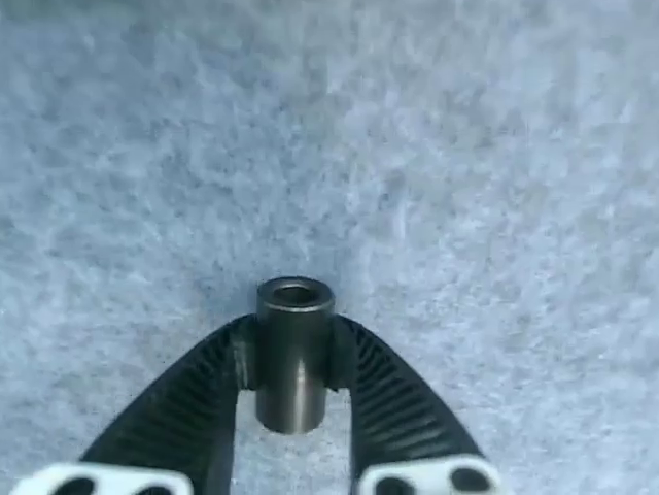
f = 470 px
What's the camera's distance to the sleeve at column 293, row 356? Answer in inches.
=> 4.3
Give the 3D distance separating the spot at column 367, row 146 and the sleeve at column 293, row 356. Answer in inches.
=> 2.0
the spot at column 399, row 430 further from lens than the spot at column 169, row 155
Return a boolean.
=> False
What is the distance between the camera and the spot at column 340, row 421? Answer in inches.
=> 5.7
Estimate the camera's range to the spot at column 438, row 264. Answer in inches.
=> 4.8
Say the depth of the spot at column 367, row 146. Answer in inches.
=> 4.2
Of the spot at column 387, row 95 and the spot at column 590, row 374, which is a longer way from the camera?
=> spot at column 590, row 374
